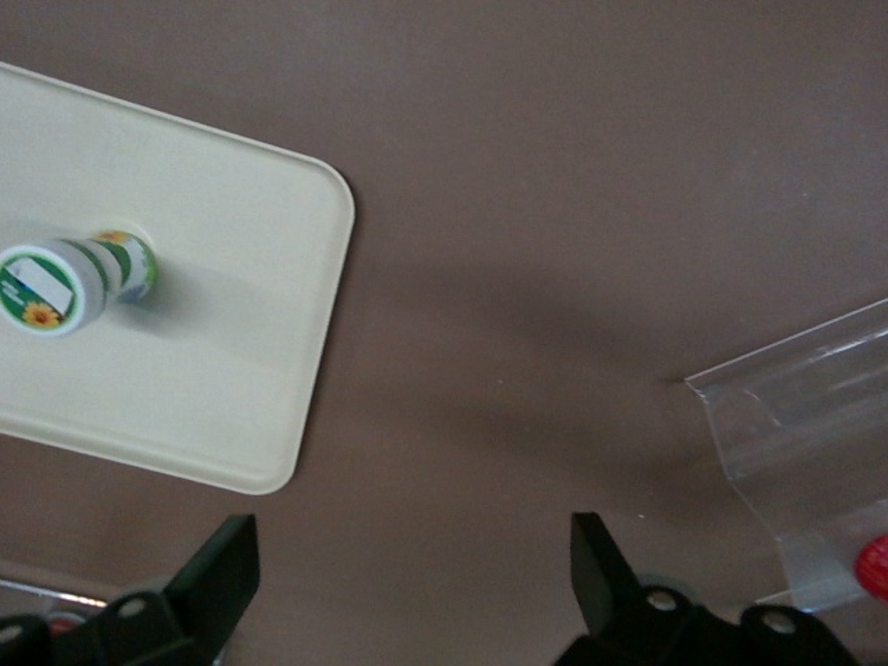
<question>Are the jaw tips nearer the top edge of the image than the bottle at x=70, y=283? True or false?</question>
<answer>false</answer>
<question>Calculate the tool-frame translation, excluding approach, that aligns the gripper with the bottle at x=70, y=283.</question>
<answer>left by 20.9 cm, up by 6.2 cm</answer>
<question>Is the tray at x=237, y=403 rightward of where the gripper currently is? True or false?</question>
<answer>false</answer>
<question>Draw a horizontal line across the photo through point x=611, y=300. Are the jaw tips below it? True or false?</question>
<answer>true</answer>
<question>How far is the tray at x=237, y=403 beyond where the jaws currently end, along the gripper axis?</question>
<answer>25.8 cm</answer>
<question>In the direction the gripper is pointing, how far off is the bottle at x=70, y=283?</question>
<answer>15.6 cm</answer>
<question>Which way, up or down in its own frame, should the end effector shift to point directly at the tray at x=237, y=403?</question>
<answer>down</answer>
